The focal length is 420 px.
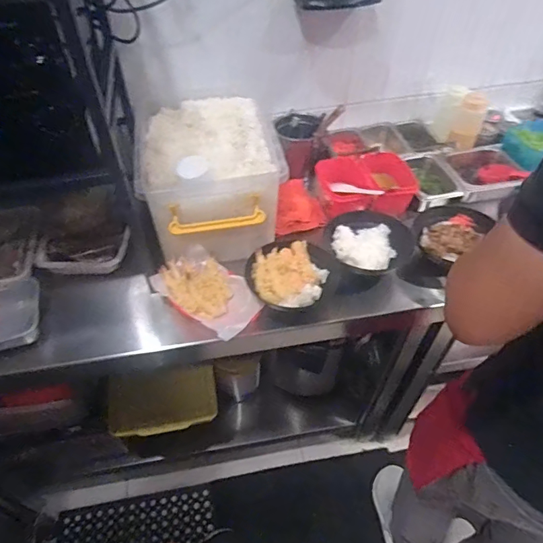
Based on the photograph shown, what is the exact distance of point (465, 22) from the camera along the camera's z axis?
1.12 meters

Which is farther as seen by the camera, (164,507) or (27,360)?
(164,507)

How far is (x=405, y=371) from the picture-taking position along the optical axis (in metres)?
1.10

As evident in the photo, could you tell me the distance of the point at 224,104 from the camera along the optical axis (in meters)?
1.02

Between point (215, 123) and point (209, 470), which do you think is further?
point (209, 470)

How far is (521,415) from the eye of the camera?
1.930ft

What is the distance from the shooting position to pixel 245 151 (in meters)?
0.95

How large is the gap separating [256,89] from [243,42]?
0.382 ft

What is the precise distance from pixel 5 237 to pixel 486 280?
97.3 cm

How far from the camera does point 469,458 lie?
25.27 inches

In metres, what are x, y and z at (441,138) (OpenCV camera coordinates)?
(0.447, -0.348, 1.207)

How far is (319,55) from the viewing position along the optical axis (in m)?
1.10

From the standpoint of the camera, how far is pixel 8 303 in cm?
82.2

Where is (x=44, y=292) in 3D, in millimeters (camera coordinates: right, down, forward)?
(-472, 44, 840)

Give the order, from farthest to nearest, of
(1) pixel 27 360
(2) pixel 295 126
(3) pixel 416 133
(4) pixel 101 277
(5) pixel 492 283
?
(3) pixel 416 133 > (2) pixel 295 126 > (4) pixel 101 277 > (1) pixel 27 360 > (5) pixel 492 283

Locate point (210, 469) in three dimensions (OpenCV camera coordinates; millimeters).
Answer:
(-203, 659, 1351)

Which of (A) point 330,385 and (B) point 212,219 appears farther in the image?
(A) point 330,385

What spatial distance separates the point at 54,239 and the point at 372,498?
1219 millimetres

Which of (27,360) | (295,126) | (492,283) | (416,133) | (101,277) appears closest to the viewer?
(492,283)

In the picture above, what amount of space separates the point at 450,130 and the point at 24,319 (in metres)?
1.13

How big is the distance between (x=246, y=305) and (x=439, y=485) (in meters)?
0.48

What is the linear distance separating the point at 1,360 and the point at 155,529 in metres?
0.85

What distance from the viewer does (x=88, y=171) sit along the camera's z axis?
32.51 inches
